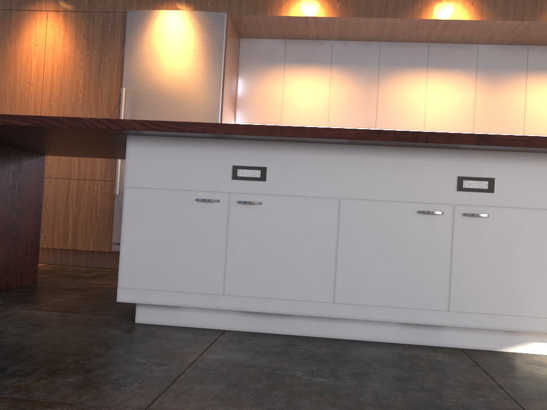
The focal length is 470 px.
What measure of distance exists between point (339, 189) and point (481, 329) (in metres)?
0.92

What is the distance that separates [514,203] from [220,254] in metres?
1.36

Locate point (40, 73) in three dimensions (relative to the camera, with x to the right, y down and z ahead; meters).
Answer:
(-2.44, -1.37, 4.55)

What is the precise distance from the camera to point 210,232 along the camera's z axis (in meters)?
2.23

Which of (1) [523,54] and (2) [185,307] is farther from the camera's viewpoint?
(1) [523,54]

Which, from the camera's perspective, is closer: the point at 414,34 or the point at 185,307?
the point at 185,307

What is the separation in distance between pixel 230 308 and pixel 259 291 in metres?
0.16

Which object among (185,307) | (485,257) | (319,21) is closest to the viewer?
(485,257)

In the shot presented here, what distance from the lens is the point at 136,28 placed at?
4428 millimetres

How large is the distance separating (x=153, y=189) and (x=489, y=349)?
1740 mm

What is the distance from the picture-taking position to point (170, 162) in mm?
2255

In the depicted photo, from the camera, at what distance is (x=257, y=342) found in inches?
81.7

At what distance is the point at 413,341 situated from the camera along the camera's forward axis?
2203mm

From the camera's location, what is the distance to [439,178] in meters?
2.15

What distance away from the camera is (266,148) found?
222 cm

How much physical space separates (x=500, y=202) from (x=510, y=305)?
0.46m

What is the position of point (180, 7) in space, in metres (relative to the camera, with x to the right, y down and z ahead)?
(-1.06, -1.96, 4.45)

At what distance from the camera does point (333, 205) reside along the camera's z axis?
219cm

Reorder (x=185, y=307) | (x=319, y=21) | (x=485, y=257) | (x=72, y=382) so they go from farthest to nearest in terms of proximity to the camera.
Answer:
1. (x=319, y=21)
2. (x=185, y=307)
3. (x=485, y=257)
4. (x=72, y=382)

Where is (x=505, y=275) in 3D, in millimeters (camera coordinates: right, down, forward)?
(947, 268, 2118)

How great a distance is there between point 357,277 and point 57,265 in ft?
11.2

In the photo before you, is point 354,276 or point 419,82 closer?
point 354,276

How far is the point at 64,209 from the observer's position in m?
4.50
